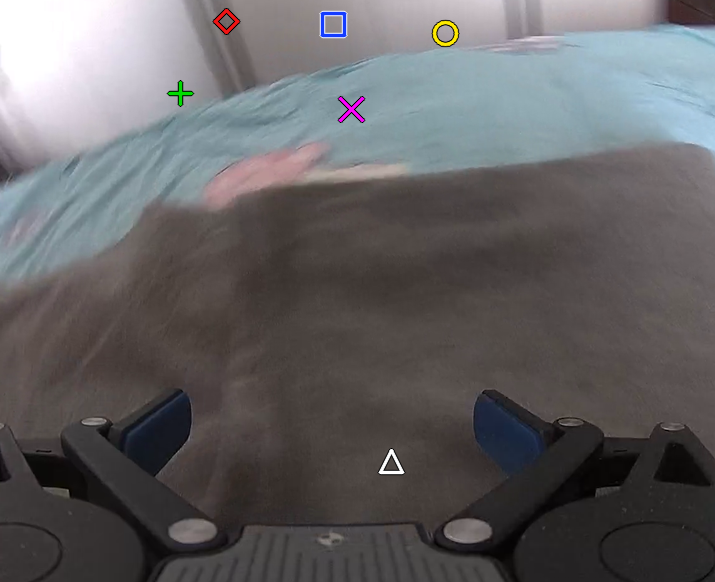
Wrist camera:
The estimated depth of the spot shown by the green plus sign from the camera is one hundred twenty centimetres.
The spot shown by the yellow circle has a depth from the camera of one hundred nine centimetres.
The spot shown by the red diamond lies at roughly one hundred three centimetres from the camera.
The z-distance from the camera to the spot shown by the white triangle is seventeen centimetres.
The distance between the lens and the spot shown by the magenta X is thirty-five centimetres.
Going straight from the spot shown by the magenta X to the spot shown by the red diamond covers ninety-four centimetres.
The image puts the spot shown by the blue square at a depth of one hundred seven centimetres.
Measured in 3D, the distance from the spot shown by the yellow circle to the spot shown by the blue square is thirty centimetres.
